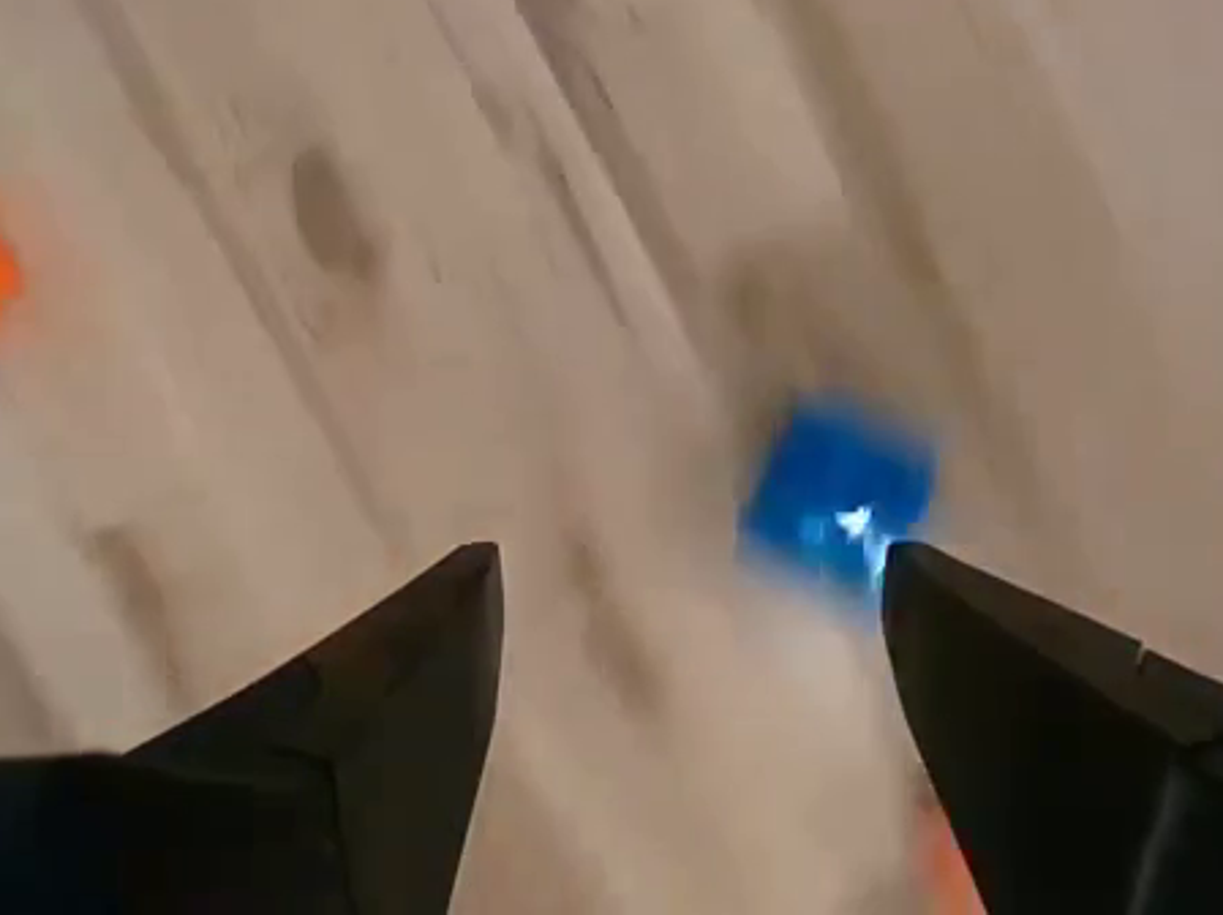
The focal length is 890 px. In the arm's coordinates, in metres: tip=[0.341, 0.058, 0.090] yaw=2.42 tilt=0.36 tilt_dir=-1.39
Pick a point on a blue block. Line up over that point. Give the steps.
Blue block: at (834, 491)
Going straight down, the gripper lands at: (777, 467)
Error right in the image ~ 0.012 m
Error up in the image ~ -0.003 m
Image right, in the arm's axes = (cos(yaw), sin(yaw)) = (cos(2.42), sin(2.42)) = (-0.751, 0.661)
Image up, in the arm's axes = (-sin(yaw), cos(yaw)) = (-0.661, -0.751)
Move = error right * image right + error up * image up = 0.012 * (-0.751, 0.661) + (-0.003) * (-0.661, -0.751) = (-0.007, 0.010) m
Target = tip + move = (0.341, 0.058) + (-0.007, 0.010) = (0.334, 0.068) m
Distance to move = sqrt((-0.007)**2 + 0.010**2) = 0.012 m
Already lined up (within 0.02 m)? 0.012 < 0.02, so yes
